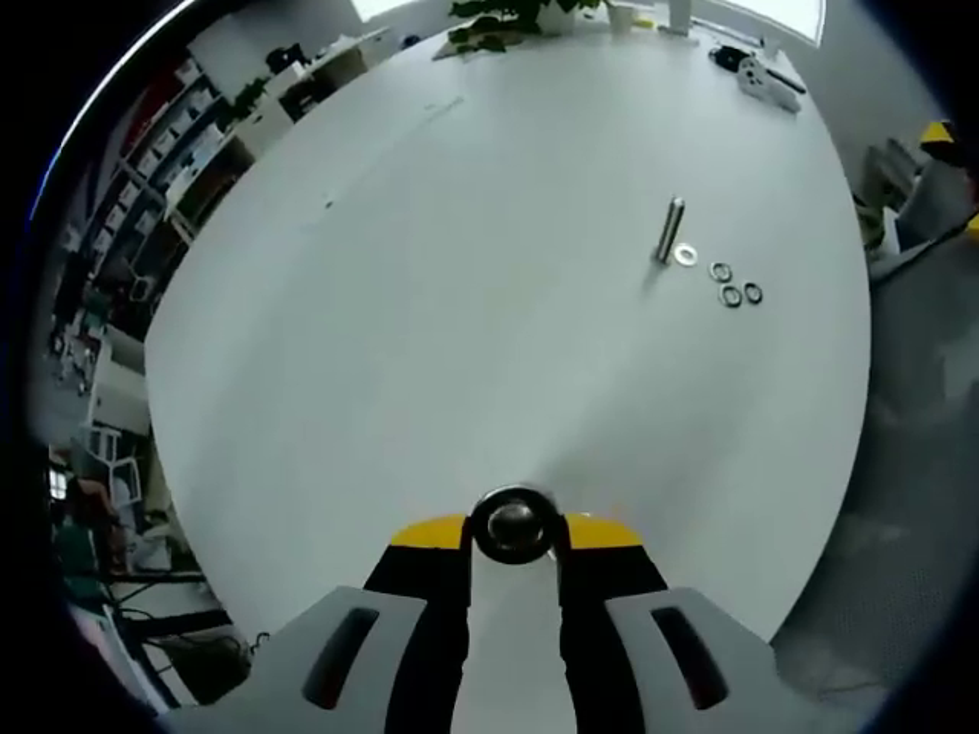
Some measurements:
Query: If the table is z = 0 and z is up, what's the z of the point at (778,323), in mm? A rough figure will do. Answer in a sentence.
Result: Its height is 0mm.
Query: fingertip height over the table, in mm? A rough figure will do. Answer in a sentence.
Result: I'd estimate 64mm.
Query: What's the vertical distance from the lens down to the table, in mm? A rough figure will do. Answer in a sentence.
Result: It's 195mm up.
